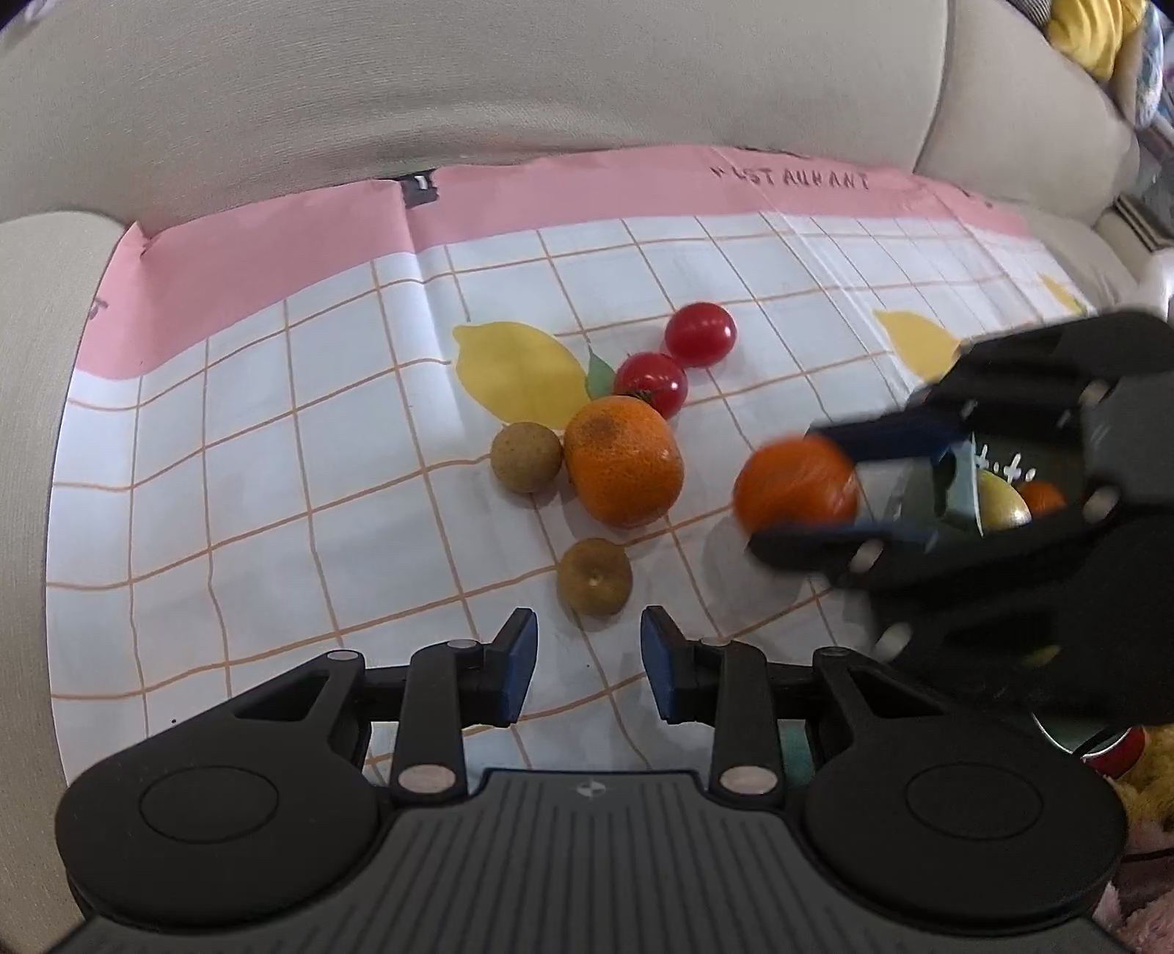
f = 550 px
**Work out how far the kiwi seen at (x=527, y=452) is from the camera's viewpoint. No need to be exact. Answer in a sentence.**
The kiwi seen at (x=527, y=452) sits about 19 centimeters away.

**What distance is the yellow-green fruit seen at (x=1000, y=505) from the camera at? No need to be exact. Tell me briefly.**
Roughly 18 centimeters.

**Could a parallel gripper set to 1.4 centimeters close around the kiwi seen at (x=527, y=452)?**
no

